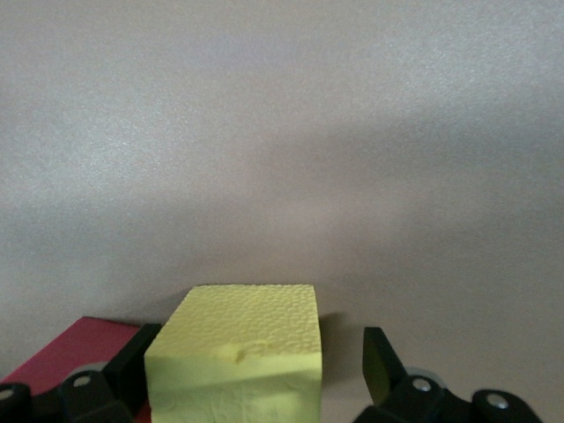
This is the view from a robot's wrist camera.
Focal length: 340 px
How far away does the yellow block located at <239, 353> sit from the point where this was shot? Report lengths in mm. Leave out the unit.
113
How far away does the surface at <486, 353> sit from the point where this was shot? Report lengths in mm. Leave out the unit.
170
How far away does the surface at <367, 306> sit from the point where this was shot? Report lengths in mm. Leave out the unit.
167
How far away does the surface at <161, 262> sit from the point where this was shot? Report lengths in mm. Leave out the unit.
166
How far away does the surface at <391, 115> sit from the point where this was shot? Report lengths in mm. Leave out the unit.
149
